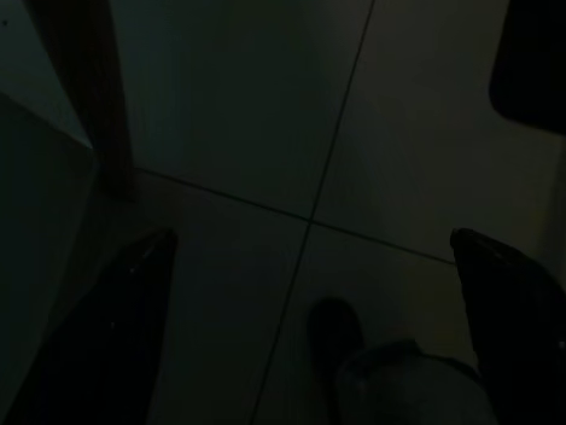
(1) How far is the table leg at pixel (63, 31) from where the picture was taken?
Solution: 277 mm
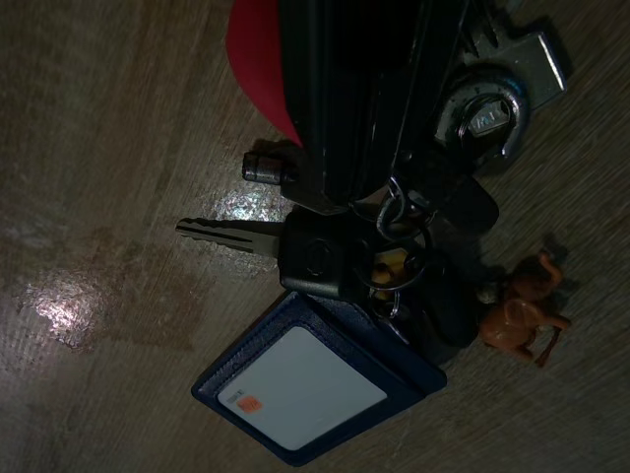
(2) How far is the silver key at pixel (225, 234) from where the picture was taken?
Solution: 139 mm
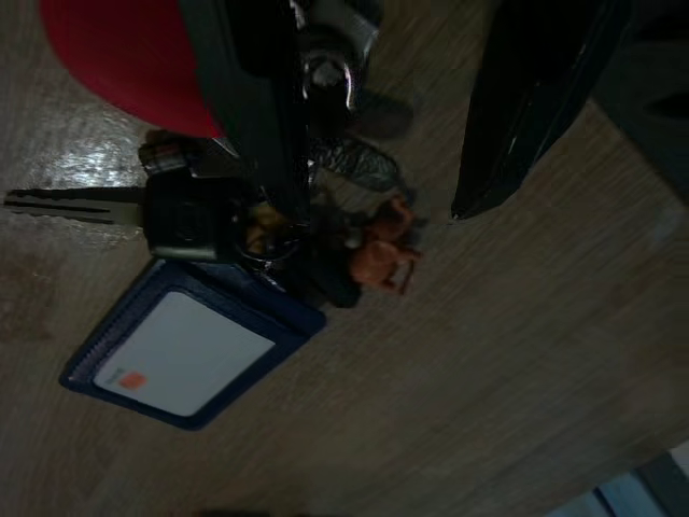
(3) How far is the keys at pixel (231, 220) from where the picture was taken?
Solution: 137 mm
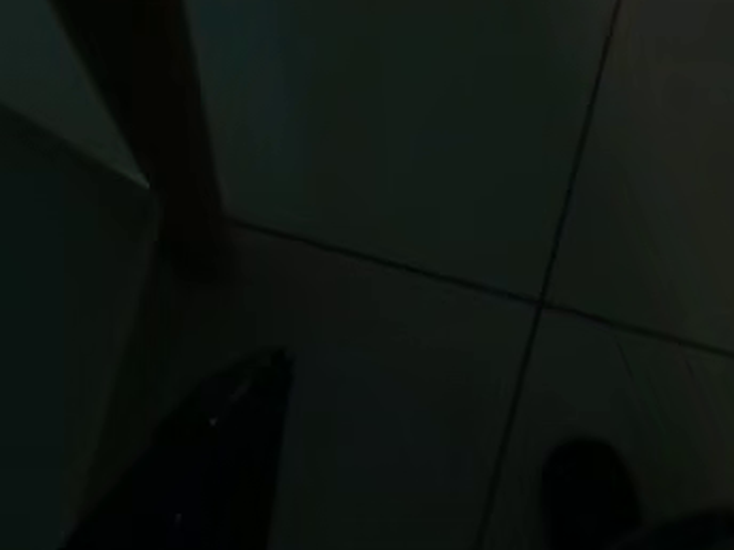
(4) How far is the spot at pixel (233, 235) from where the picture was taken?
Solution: 660 mm
